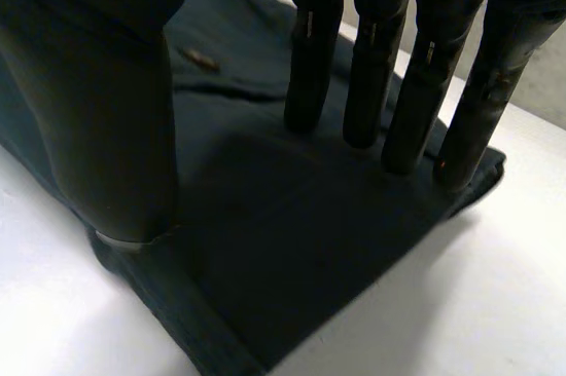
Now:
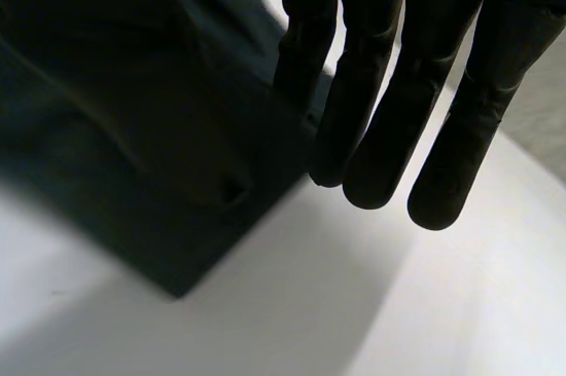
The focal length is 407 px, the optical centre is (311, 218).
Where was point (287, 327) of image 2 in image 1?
out of view
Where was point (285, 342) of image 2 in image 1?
out of view
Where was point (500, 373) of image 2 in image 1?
out of view
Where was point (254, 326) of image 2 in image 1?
out of view
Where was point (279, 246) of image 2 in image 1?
out of view
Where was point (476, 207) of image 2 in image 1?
out of view
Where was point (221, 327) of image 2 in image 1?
out of view
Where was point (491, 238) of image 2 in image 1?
out of view
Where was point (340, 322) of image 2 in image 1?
out of view
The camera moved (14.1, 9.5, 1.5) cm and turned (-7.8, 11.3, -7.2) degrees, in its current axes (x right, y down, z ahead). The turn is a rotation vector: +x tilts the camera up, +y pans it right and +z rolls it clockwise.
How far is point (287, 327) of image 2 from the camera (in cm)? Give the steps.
Same point in image 1: out of view, so can't triangulate
Estimated depth ≈ 14.5 cm
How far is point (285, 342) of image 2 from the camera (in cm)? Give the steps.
Same point in image 1: out of view, so can't triangulate
Estimated depth ≈ 14.0 cm
